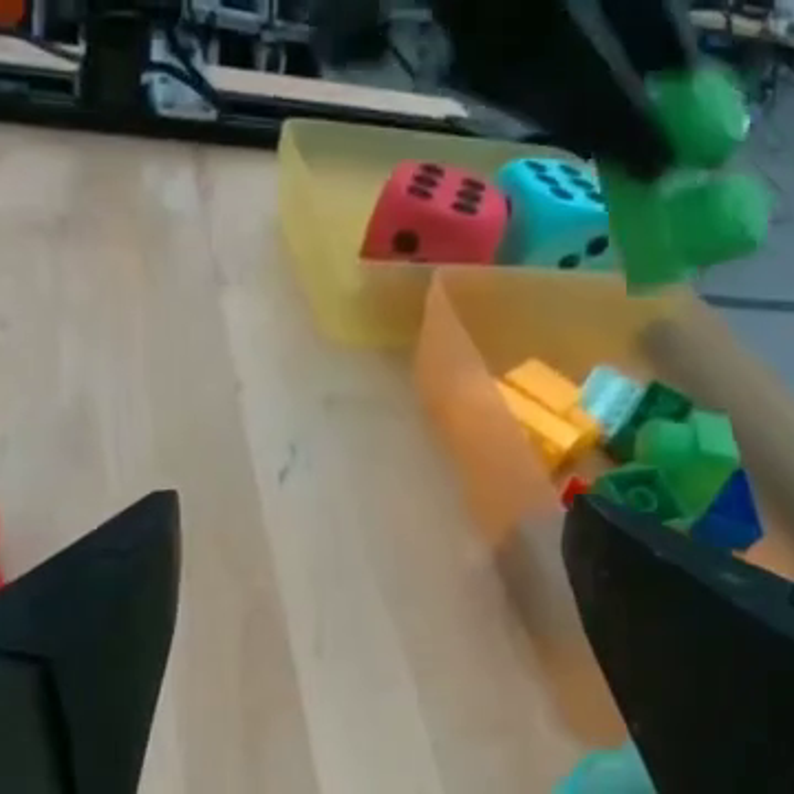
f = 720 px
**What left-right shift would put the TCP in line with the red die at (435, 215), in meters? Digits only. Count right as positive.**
0.061

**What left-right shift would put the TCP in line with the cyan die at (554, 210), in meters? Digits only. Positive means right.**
0.145

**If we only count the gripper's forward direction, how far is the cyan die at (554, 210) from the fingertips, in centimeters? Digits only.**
38.2

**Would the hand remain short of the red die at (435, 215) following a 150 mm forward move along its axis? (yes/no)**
Yes.

